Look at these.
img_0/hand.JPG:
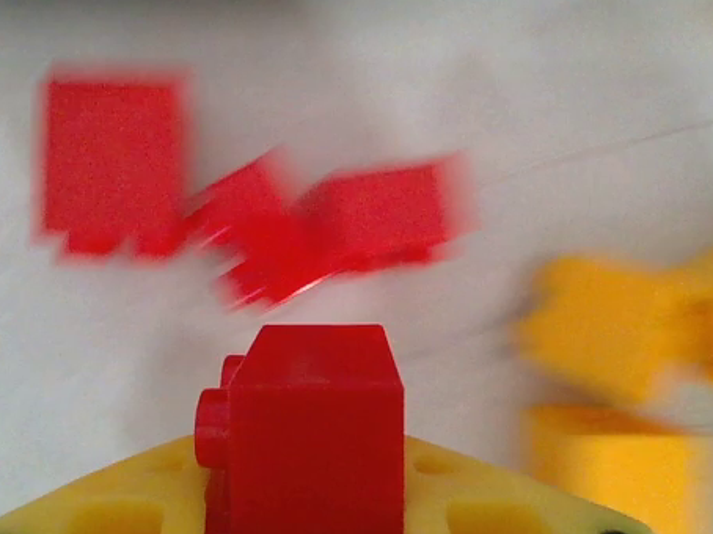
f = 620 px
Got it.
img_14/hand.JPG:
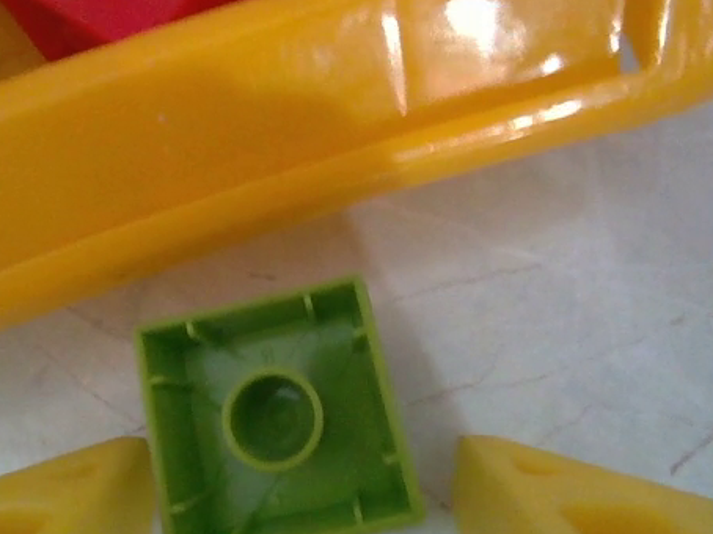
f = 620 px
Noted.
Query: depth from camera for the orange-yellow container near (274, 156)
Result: 7.2 cm
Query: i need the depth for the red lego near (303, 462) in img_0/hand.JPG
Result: 6.2 cm
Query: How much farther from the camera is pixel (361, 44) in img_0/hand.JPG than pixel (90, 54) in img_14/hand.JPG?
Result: 11.0 cm
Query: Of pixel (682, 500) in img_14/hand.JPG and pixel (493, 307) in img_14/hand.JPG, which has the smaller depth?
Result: pixel (682, 500) in img_14/hand.JPG
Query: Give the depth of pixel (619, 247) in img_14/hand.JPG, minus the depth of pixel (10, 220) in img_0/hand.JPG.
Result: -4.9 cm
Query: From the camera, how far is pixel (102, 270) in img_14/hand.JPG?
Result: 7.3 cm
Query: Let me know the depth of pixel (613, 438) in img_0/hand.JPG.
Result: 15.2 cm
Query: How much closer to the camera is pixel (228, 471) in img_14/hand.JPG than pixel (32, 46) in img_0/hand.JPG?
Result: 6.9 cm
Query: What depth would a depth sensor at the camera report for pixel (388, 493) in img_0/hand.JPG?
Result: 6.3 cm
